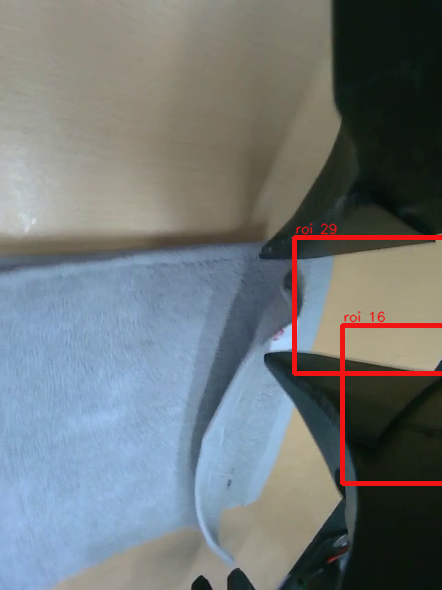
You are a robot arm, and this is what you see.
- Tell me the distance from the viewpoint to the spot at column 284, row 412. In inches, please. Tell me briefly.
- 10.3 inches or so.
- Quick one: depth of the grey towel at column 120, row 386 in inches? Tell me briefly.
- Around 7.0 inches.
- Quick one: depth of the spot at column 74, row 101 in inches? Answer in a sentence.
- The spot at column 74, row 101 sits about 4.4 inches away.
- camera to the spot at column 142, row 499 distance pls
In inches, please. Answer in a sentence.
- I'd estimate 9.6 inches.
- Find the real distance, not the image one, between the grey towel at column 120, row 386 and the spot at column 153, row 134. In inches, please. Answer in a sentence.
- It's about 4.6 inches.
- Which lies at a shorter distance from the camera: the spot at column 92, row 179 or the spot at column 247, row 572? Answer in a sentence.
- The spot at column 92, row 179 is closer.
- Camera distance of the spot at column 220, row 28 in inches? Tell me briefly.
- About 4.6 inches from the camera.
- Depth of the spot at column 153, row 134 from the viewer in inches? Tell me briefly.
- About 5.0 inches from the camera.
